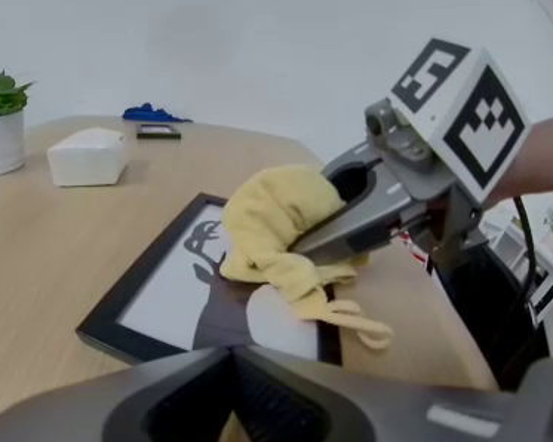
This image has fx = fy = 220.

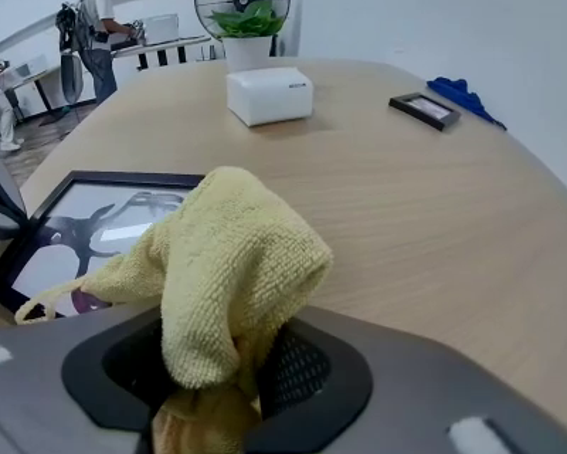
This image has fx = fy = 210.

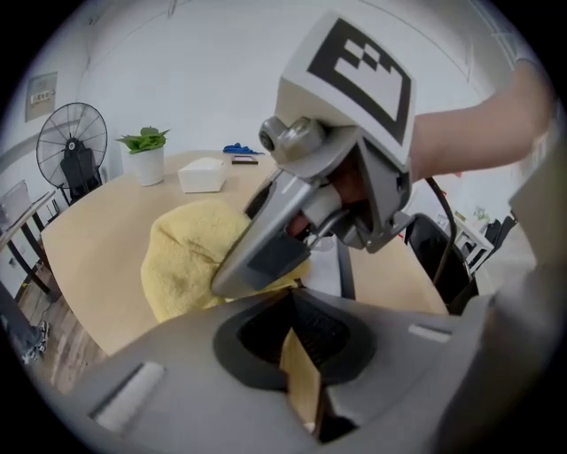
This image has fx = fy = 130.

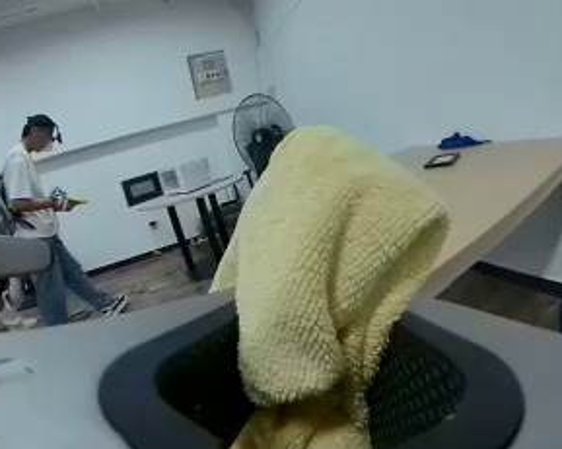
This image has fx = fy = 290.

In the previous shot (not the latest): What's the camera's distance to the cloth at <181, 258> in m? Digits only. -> 0.086
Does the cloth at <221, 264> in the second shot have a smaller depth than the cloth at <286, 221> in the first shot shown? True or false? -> True
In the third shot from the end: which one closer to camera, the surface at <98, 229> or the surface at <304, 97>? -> surface at <98, 229>
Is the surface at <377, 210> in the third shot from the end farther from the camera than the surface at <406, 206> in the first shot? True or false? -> True
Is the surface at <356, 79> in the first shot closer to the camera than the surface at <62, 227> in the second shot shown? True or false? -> False
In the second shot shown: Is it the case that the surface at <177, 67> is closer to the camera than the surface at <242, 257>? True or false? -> False
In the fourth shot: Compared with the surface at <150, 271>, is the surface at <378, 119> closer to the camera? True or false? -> True
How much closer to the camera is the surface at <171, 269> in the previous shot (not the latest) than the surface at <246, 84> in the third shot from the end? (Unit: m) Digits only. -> 0.140
